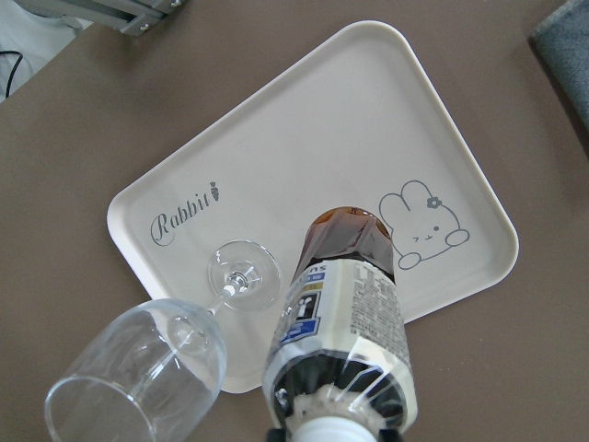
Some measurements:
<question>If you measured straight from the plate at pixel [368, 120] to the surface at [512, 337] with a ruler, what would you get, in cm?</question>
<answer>20.8</answer>
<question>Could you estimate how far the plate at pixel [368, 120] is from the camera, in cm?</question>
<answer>32.9</answer>
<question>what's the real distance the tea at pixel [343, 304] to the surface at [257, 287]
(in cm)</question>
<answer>23.5</answer>
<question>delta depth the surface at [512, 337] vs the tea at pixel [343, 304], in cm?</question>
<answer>18.1</answer>
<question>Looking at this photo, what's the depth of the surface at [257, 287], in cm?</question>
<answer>38.8</answer>
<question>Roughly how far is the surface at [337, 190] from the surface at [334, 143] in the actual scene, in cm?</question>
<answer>3.8</answer>
